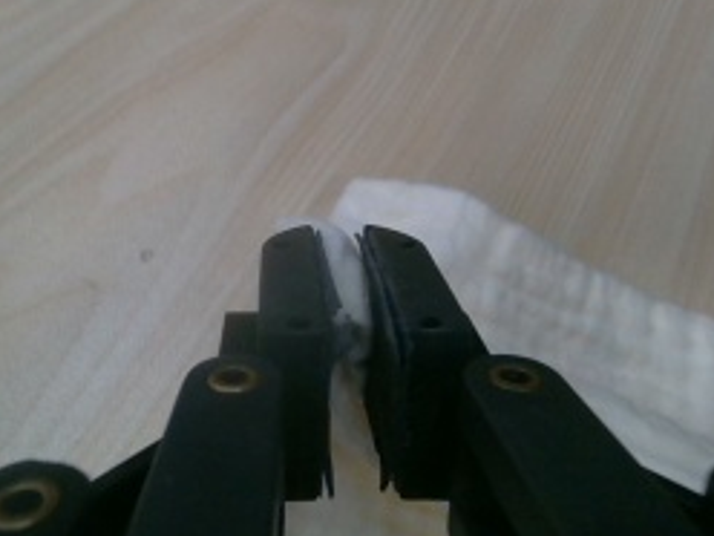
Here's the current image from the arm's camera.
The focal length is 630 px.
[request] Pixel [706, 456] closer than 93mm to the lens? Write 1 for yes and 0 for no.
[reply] 0
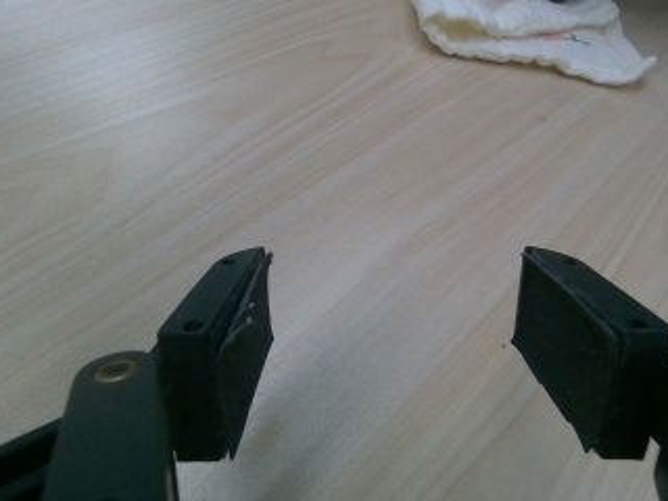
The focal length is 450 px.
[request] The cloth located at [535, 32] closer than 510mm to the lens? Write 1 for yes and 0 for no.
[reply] 1
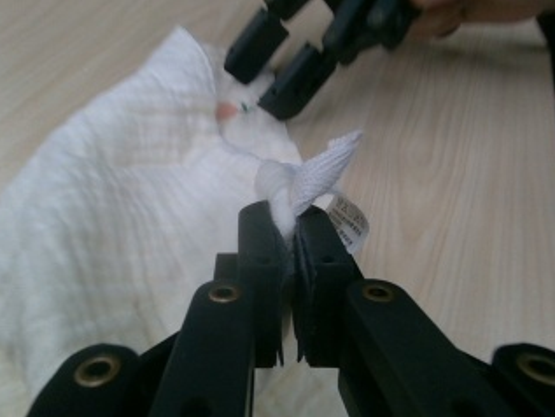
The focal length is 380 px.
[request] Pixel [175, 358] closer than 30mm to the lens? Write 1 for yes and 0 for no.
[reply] 0
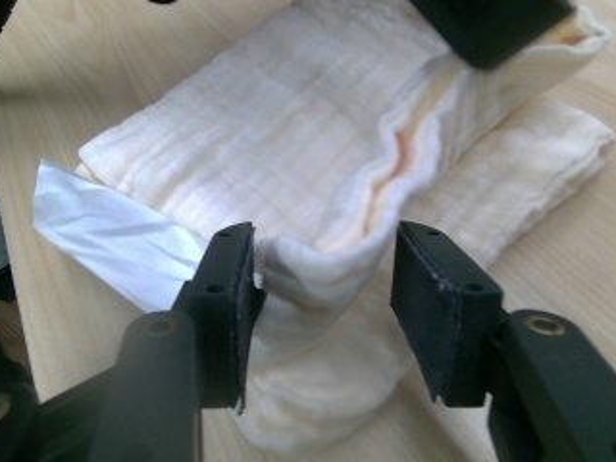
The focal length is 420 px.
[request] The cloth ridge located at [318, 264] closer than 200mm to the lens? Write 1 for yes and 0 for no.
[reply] 1
